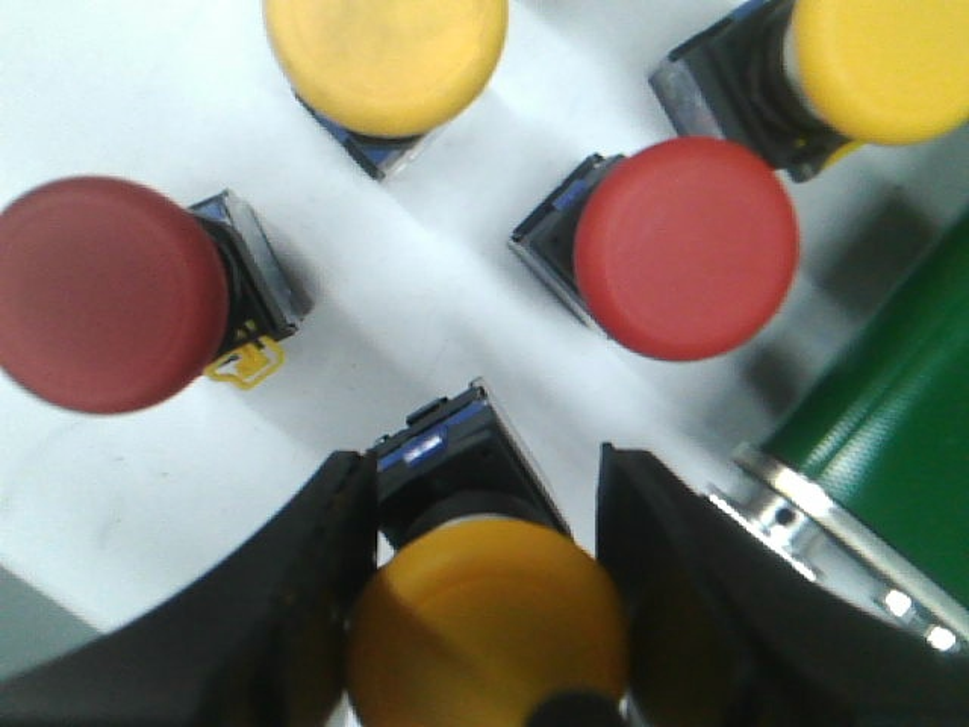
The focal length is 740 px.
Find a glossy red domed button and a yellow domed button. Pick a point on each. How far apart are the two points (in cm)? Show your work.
Glossy red domed button: at (688, 230), depth ≈ 12.4 cm
Yellow domed button: at (385, 67), depth ≈ 11.8 cm
Difference in the image plane ≈ 5.6 cm
Depth difference = 12.4 − 11.8 = 0.6 cm
Total distance = √(difference in the image plane² + depth difference²) = √(5.6² + 0.6²) = 5.6 cm
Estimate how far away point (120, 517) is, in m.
0.195
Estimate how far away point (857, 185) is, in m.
0.204
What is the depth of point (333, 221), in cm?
19.2
